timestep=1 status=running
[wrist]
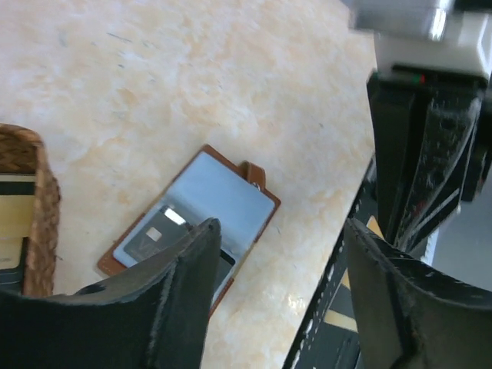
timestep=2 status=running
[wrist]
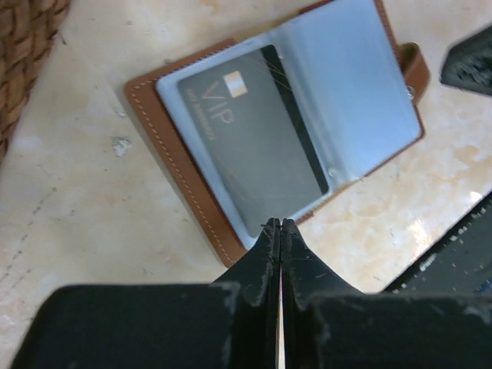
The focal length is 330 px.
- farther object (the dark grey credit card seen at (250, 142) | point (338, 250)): Point (338, 250).
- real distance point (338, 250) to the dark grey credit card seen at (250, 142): 9.2 centimetres.
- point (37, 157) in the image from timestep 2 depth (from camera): 14.7 centimetres.
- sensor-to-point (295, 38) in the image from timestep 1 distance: 49.1 centimetres.
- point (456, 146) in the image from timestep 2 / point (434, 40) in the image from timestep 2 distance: 7.9 centimetres.
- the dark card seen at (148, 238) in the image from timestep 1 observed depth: 29.7 centimetres.
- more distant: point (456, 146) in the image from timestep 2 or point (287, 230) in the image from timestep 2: Point (456, 146) in the image from timestep 2.
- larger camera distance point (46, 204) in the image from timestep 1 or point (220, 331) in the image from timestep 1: Point (220, 331) in the image from timestep 1.
